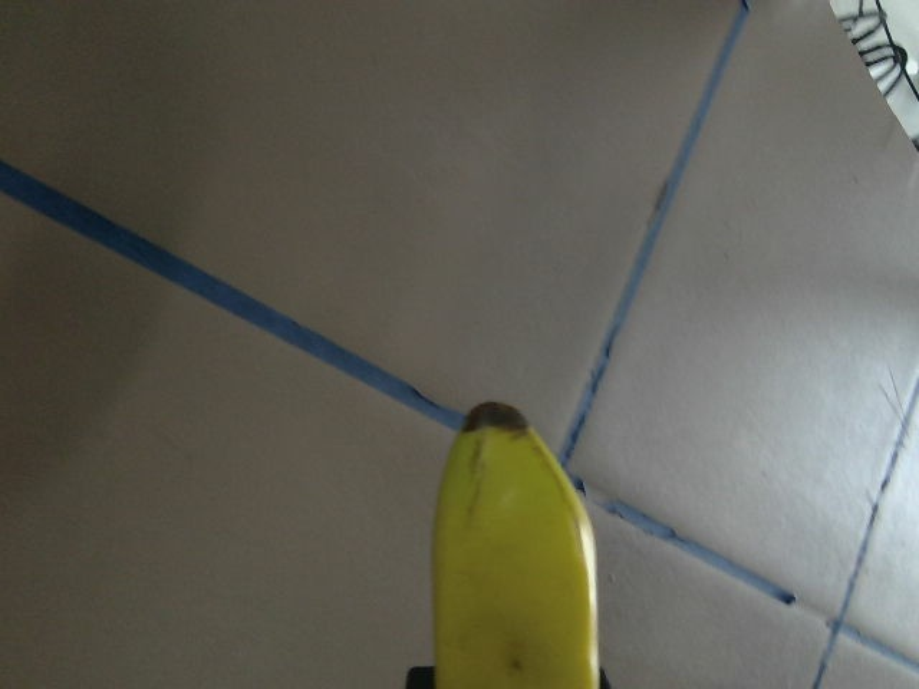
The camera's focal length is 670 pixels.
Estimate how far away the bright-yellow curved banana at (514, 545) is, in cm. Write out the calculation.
Actual size ≈ 3.1 cm
Edges: (433, 547), (593, 545)
Apparent size = √((593 − 433)² + (547 − 545)²) = 160 px
Depth = focal length × actual size / apparent size = 670 × 3.1 / 160 = 13.0 cm
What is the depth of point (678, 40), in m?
0.413
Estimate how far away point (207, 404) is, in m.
0.285
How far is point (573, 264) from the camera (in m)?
0.388
